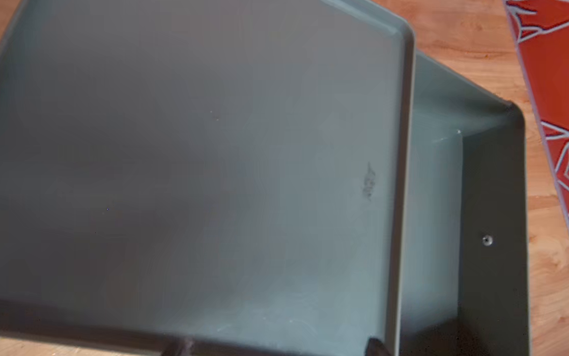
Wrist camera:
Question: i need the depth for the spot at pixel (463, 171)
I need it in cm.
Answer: 31.0

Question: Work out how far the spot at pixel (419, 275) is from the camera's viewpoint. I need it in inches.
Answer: 10.7

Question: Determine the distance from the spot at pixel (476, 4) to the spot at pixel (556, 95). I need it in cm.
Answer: 22.4

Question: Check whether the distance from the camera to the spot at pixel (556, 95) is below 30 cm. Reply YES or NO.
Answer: NO

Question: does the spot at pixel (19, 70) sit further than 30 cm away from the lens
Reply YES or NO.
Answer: NO

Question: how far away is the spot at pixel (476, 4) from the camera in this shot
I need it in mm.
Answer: 629

